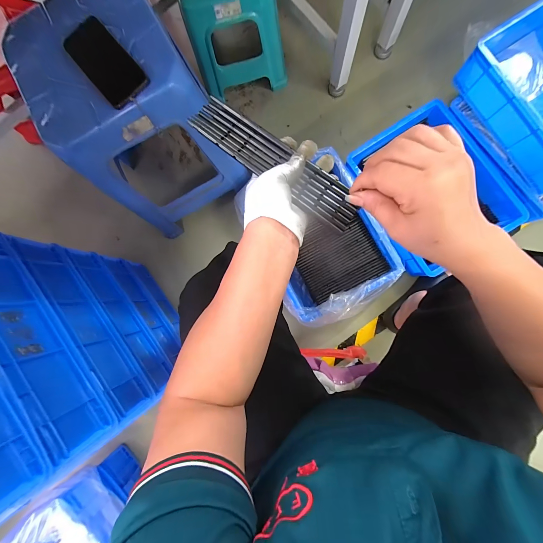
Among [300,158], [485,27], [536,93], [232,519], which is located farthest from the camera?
[485,27]

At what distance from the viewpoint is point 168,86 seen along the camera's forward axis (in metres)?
0.41

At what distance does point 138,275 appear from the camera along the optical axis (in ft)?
2.40

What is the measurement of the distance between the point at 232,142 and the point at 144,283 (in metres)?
0.58

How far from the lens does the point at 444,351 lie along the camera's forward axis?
14.27 inches

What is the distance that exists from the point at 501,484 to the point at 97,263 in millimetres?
755

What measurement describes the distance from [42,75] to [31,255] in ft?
1.03

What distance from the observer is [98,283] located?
0.56m

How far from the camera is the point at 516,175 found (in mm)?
654

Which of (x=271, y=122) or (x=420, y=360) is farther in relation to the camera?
(x=271, y=122)

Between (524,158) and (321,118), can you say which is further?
(321,118)

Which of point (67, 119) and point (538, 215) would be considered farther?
point (538, 215)

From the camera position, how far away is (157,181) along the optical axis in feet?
2.88

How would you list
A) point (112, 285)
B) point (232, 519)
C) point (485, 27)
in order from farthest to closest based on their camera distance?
point (485, 27)
point (112, 285)
point (232, 519)

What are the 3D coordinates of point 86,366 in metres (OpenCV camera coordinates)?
(-0.307, 0.157, 0.407)

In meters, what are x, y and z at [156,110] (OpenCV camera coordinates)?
(-0.201, -0.280, 0.429)

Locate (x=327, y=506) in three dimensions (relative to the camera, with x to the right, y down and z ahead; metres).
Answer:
(0.036, 0.153, 0.159)

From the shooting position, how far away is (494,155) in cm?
67.0

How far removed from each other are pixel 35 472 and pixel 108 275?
1.386 feet

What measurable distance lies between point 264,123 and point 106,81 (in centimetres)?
53.8

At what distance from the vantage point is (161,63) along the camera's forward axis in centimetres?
40.0

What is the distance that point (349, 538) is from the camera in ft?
0.47

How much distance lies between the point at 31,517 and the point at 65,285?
60.3cm
